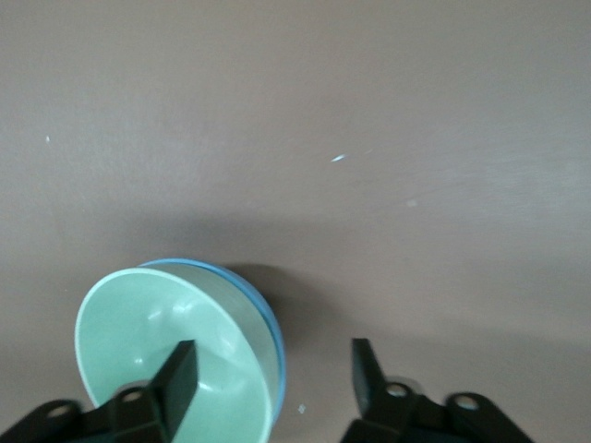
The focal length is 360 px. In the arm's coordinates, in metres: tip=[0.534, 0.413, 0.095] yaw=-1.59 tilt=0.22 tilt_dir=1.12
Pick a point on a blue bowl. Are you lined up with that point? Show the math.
Blue bowl: pixel (271, 326)
Going straight down, the gripper lands at: (307, 303)
Gap right in the picture ≈ -0.014 m
Gap up in the picture ≈ -0.002 m
Picture right, in the arm's axes = (cos(yaw), sin(yaw)) = (cos(-1.59), sin(-1.59)) = (-0.019, -1.000)
Picture up, in the arm's axes = (-sin(yaw), cos(yaw)) = (1.000, -0.019)
Move = gap right × picture right + gap up × picture up = -0.014 × (-0.019, -1.000) + (-0.002) × (1.000, -0.019) = (-0.002, 0.014) m
New position = tip + move = (0.534, 0.413) + (-0.002, 0.014) = (0.532, 0.427) m
Distance to move = √((-0.002)² + 0.014²) = 0.014 m
Lined up (within 0.02 m)? 0.014 < 0.02, so yes
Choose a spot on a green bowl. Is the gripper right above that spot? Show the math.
Green bowl: pixel (157, 342)
Going straight down, the gripper lands at: (307, 303)
Gap right in the picture ≈ -0.099 m
Gap up in the picture ≈ -0.022 m
Picture right, in the arm's axes = (cos(yaw), sin(yaw)) = (cos(-1.59), sin(-1.59)) = (-0.019, -1.000)
Picture up, in the arm's axes = (-sin(yaw), cos(yaw)) = (1.000, -0.019)
Move = gap right × picture right + gap up × picture up = -0.099 × (-0.019, -1.000) + (-0.022) × (1.000, -0.019) = (-0.020, 0.099) m
New position = tip + move = (0.534, 0.413) + (-0.020, 0.099) = (0.514, 0.512) m
Distance to move = √((-0.020)² + 0.099²) = 0.101 m
Lined up (within 0.02 m)? 0.101 ≥ 0.02, so no
